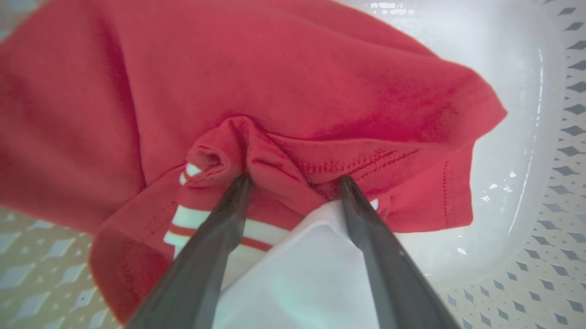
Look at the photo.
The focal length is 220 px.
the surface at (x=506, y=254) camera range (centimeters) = 14.5
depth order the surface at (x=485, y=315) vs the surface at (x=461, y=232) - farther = surface at (x=461, y=232)
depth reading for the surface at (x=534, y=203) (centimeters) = 13.9
